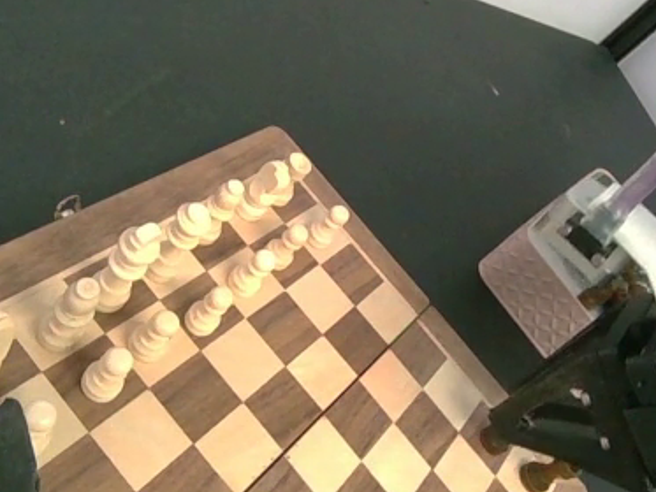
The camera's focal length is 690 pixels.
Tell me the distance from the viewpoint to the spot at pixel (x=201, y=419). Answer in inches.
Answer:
11.7 inches from the camera.
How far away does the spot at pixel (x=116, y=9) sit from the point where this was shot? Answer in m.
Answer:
The spot at pixel (x=116, y=9) sits about 0.436 metres away.
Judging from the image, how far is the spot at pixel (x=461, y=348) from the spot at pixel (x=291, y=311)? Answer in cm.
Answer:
It comes to 11.3 centimetres.
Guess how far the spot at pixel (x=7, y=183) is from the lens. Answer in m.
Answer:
Around 0.331 metres.
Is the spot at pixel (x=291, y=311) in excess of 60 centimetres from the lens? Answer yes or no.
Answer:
no
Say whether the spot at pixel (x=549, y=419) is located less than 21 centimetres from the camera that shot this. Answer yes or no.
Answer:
no
